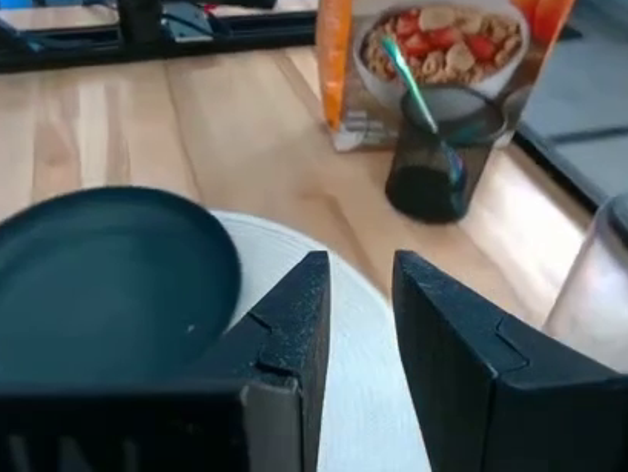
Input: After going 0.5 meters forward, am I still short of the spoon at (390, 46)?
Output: No.
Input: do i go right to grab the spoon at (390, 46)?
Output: Yes.
